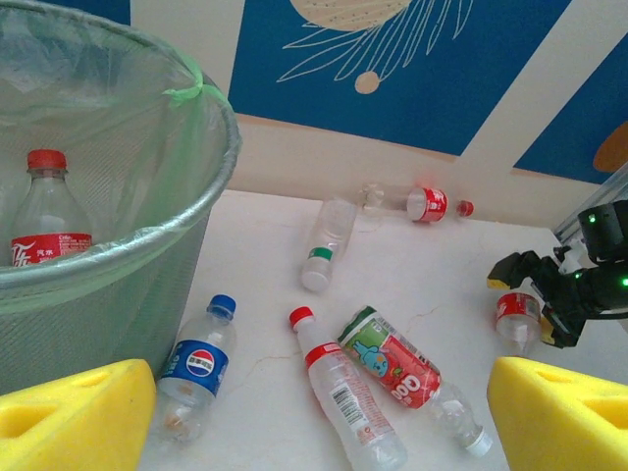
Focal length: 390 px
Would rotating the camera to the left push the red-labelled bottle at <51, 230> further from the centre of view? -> No.
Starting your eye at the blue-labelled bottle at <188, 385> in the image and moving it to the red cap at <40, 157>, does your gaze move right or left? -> Left.
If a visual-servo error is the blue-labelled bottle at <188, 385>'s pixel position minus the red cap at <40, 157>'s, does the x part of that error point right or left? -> Right.
